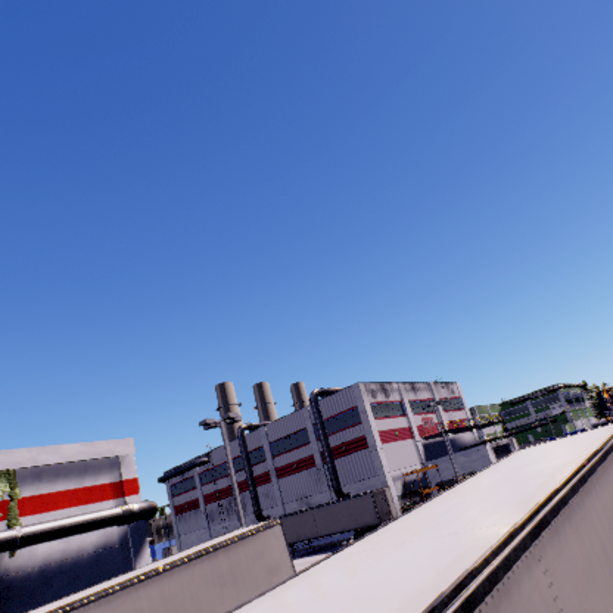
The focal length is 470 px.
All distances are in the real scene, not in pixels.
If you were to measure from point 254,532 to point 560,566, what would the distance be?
13383mm

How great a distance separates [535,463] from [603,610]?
349 cm

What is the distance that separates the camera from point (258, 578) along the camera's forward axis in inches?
589

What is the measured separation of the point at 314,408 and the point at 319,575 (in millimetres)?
47771

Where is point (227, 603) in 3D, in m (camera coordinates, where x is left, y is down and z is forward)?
(2.41, 9.35, 13.89)

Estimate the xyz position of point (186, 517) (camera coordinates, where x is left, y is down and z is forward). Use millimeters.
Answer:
(17608, 32262, 68936)

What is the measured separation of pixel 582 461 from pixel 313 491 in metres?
50.7

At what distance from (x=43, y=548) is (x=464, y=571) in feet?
89.4

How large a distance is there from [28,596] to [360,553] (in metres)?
24.8

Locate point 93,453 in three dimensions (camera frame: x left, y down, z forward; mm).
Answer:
(12033, 8742, 27500)

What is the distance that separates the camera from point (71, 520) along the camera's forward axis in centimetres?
2398

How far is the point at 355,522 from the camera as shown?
38731mm

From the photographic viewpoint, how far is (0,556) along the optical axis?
22610 mm

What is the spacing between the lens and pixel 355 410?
165ft

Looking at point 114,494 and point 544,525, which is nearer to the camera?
point 544,525

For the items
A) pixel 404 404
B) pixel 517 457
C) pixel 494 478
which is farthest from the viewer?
pixel 404 404

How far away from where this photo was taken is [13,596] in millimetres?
22131

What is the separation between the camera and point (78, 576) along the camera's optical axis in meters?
24.1

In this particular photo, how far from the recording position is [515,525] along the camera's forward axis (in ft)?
12.9

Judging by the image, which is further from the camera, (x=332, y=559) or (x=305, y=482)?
(x=305, y=482)

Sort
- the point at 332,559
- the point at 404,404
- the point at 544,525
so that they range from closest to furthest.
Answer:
the point at 544,525
the point at 332,559
the point at 404,404

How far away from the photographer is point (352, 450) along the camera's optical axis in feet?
163

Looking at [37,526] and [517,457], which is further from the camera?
[37,526]
